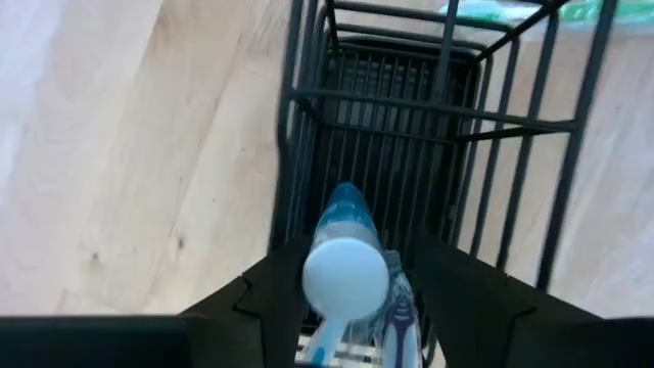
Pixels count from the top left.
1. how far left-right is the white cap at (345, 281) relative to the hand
0.006 m left
